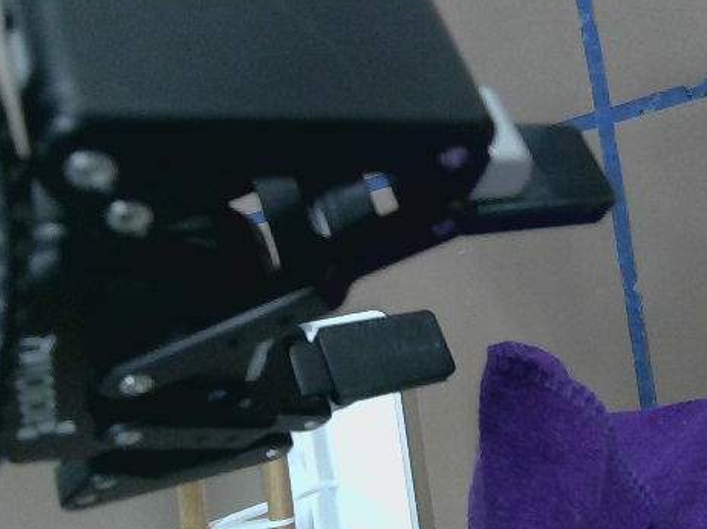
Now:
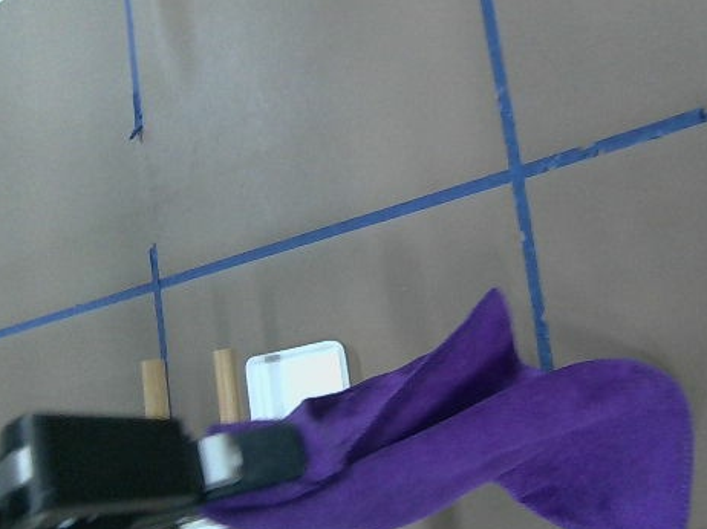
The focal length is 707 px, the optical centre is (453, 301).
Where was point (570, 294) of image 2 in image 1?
[668, 260]
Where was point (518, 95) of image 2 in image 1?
[607, 23]
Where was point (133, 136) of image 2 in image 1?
hidden
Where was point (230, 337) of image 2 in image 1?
hidden
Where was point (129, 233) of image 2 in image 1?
hidden
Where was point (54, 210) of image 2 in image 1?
hidden
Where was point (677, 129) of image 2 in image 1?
out of view
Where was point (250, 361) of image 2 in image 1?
hidden
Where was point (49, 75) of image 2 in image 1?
hidden
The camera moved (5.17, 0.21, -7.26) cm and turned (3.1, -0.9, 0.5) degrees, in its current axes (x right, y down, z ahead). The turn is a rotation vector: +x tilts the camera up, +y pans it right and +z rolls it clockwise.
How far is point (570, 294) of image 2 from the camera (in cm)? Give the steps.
Match in image 1: (668, 260)
Lens distortion: small
With the camera's turn undone = (668, 260) rotated by (-3.1, 0.9, -0.5) degrees = (680, 296)
Shift in x = 680 - 570 = 110 px
Pixels from centre = 680 - 453 = 227 px
Depth = (focal length × move right - pixels from centre × move ahead) / shift = (707 × 5.17 - 227 × (-7.26)) / 110 = (3655.19 - (-1648.02)) / 110 = 5303.21 / 110 = 48.2 cm
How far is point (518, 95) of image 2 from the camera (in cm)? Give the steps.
Match in image 1: (607, 23)
Lens distortion: small
With the camera's turn undone = (607, 23) rotated by (-3.1, 0.9, -0.5) degrees = (613, 64)
Shift in x = 613 - 518 = 95 px
Pixels from centre = 613 - 453 = 160 px
Depth = (focal length × move right - pixels from centre × move ahead) / shift = (707 × 5.17 - 160 × (-7.26)) / 95 = (3655.19 - (-1161.6)) / 95 = 4816.79 / 95 = 50.7 cm
